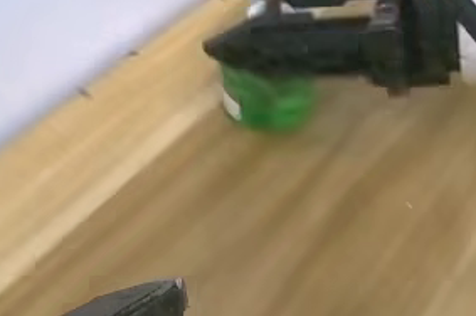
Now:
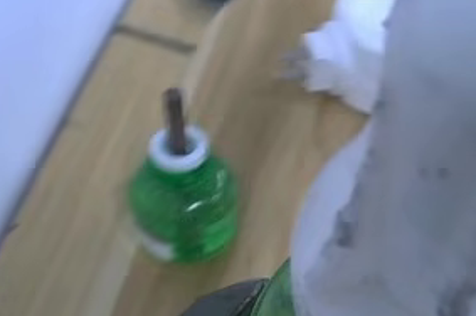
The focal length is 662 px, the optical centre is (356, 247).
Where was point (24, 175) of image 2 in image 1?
[159, 20]
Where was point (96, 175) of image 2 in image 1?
hidden
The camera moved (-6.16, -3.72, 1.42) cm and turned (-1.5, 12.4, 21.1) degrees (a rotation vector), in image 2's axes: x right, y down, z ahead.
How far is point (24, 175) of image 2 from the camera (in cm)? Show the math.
In image 1: (159, 20)
Lens distortion: small
Corrected for the turn = (159, 20) rotated by (1.5, -12.4, -21.1) degrees = (-94, 100)
Parallax in x = -94 - 24 = -118 px
Pixels from centre = -94 - 356 = -450 px
Depth = (focal length * move right - pixels from centre * move ahead) / parallax = (662 * (-6.16) - (-450) * 1.42) / (-118) = (-4077.92 - (-639)) / (-118) = -3438.92 / (-118) = 29.1 cm
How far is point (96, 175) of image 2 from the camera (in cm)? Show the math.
In image 1: hidden, so can't triangulate
Depth by eye ~ 29.8 cm
